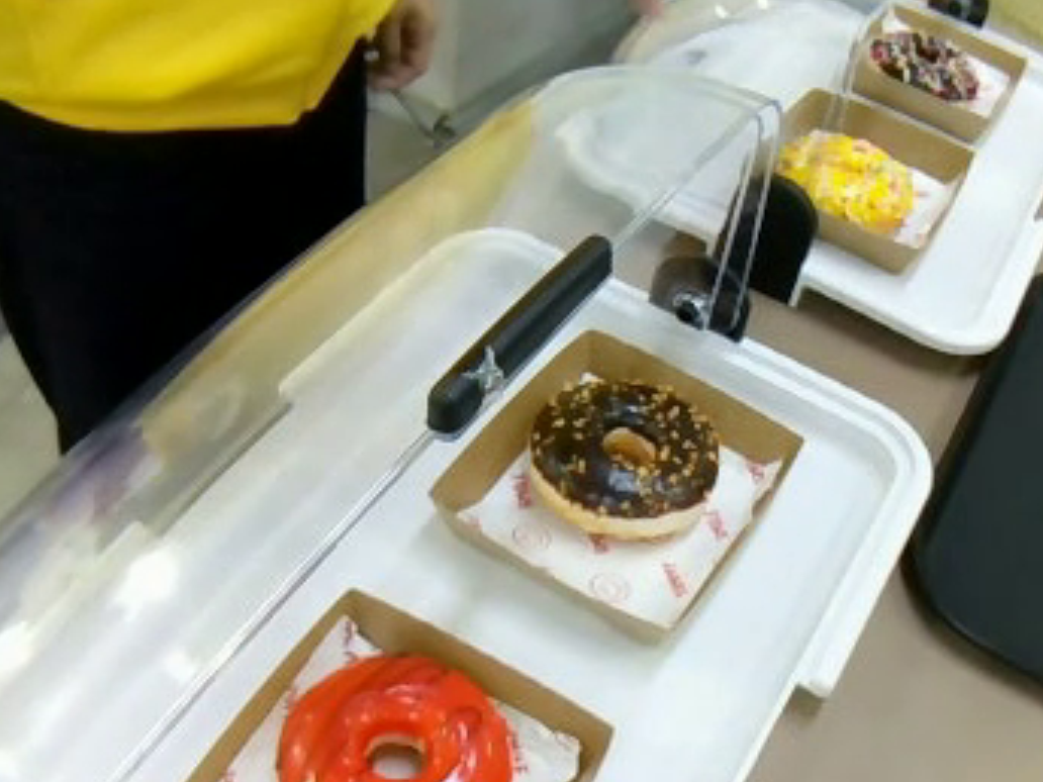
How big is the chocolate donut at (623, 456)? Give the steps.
True size: about 8.9 cm
Edges: (532, 453), (716, 466)
Size in pixels = sqrt((716 - 532)^2 + (466 - 453)^2) = 184 px
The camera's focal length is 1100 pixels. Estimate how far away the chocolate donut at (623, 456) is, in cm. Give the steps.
Distance = focal length * true size / size in pixels = 1100 * 8.9 / 184 = 53.2 cm
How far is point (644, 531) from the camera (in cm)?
50.8
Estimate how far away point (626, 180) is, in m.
0.410
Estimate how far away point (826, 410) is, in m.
0.577
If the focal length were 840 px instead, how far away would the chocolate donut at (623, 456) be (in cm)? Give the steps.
Distance = focal length * true size / size in pixels = 840 * 8.9 / 184 = 40.6 cm
